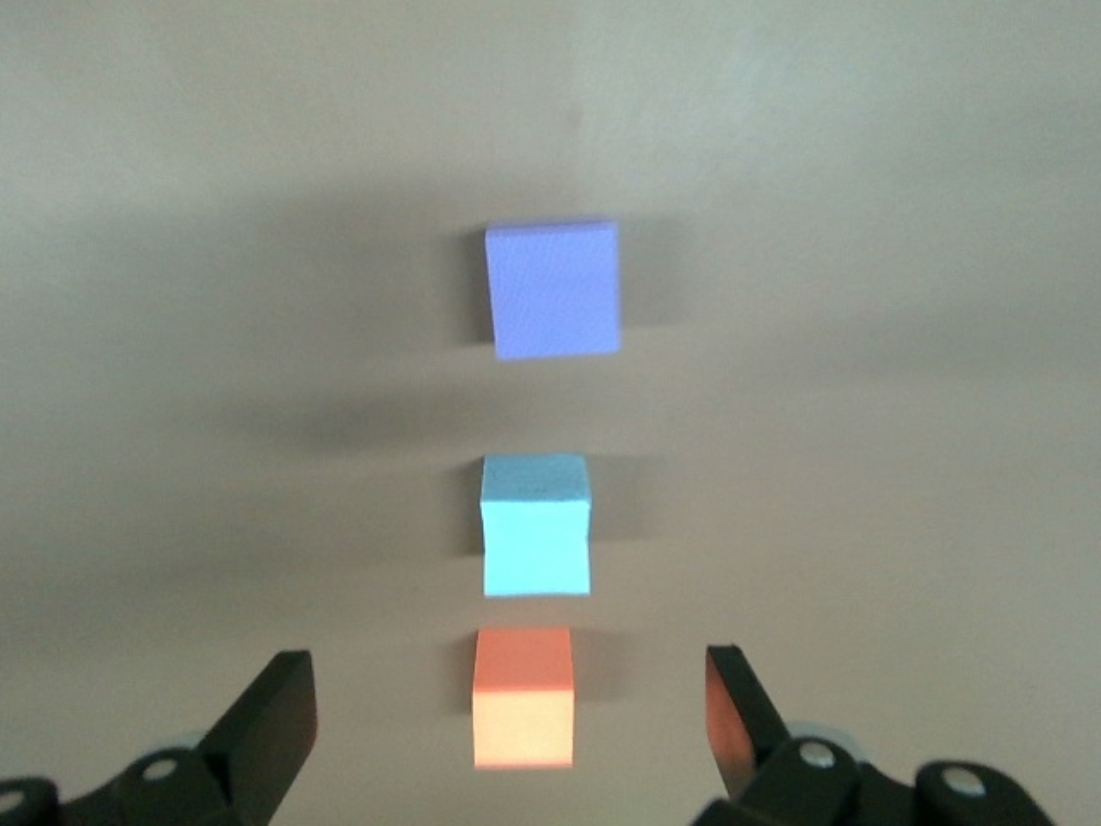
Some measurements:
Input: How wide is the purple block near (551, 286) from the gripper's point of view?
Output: Approximately 0.060 m.
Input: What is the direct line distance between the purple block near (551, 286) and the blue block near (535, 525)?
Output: Approximately 0.124 m.
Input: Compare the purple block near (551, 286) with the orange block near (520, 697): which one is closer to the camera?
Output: The purple block.
